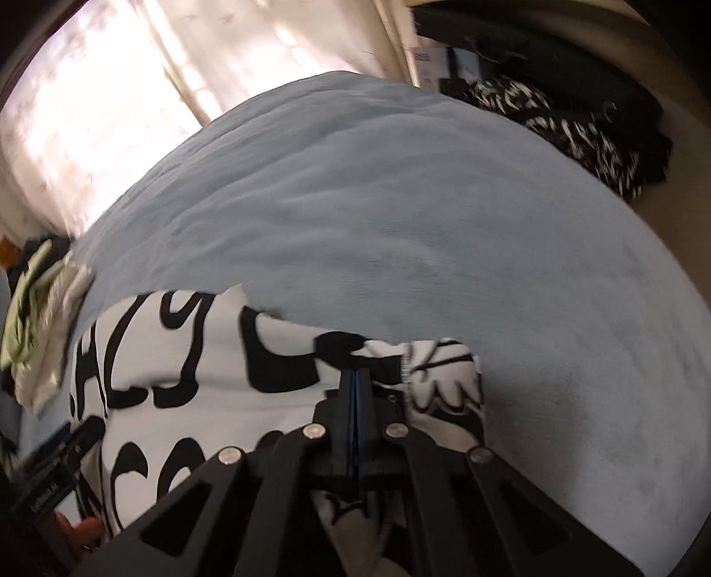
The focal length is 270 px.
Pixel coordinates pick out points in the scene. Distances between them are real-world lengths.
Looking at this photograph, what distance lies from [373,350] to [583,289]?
5.20 inches

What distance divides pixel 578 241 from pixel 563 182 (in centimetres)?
7.7

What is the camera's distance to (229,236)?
0.25m

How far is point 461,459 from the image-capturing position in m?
0.06

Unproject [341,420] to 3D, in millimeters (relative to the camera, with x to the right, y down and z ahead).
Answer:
(-5, 37, 81)

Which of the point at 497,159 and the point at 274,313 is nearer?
the point at 274,313

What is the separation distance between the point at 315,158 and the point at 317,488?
0.32 meters

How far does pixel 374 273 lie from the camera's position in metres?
0.17

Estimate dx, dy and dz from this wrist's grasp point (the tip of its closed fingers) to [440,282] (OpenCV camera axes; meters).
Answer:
(0.047, -0.049, 0.022)

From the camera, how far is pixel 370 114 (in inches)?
12.97

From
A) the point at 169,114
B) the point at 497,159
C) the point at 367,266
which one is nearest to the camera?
the point at 367,266

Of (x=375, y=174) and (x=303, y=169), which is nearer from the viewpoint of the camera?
(x=375, y=174)

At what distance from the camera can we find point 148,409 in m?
0.12

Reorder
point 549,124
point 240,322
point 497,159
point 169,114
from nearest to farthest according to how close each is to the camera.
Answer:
point 240,322, point 497,159, point 549,124, point 169,114

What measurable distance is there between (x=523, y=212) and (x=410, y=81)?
1.00 m

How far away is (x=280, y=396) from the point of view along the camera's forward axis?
0.12 metres

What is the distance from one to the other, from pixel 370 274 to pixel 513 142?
0.23 metres

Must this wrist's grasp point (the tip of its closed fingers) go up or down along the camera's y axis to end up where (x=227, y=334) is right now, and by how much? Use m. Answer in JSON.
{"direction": "up", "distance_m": 0.022}

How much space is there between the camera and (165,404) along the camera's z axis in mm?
115

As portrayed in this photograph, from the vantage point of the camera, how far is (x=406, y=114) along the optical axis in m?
0.30

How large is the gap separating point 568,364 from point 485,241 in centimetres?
9.2

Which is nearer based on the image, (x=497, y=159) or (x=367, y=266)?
(x=367, y=266)

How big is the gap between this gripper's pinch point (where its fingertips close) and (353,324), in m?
0.03

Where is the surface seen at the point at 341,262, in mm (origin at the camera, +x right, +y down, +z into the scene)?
(-10, -29, 181)

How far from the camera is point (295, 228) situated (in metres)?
0.22

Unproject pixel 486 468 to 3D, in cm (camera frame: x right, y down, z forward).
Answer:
(3.4, 4.2, 5.5)

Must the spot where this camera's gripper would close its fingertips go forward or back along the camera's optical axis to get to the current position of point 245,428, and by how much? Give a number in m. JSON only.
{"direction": "back", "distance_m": 0.021}
